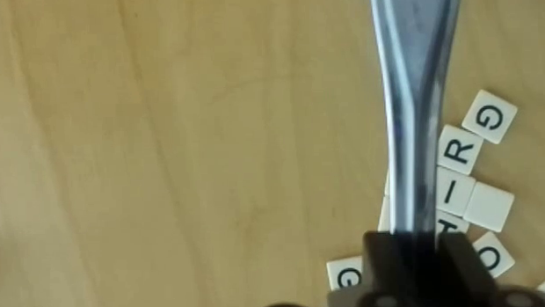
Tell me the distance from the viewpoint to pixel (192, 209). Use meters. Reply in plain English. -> The depth of pixel (192, 209) is 0.312 meters.
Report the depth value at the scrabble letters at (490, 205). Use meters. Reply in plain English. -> The distance from the camera to the scrabble letters at (490, 205) comes out to 0.290 meters.
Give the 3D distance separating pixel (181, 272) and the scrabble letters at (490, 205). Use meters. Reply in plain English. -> The 3D distance between pixel (181, 272) and the scrabble letters at (490, 205) comes to 0.150 meters.
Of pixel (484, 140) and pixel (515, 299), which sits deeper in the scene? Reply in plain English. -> For pixel (484, 140) versus pixel (515, 299), the deeper object is pixel (484, 140).
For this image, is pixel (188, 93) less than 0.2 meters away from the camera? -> No
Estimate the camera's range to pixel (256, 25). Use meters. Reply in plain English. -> The range from the camera to pixel (256, 25) is 0.306 meters.
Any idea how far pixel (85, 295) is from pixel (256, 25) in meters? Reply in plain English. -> The real-world distance between pixel (85, 295) and pixel (256, 25) is approximately 0.156 meters.
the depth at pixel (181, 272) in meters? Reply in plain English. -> From the viewpoint of this photo, pixel (181, 272) is 0.313 meters away.
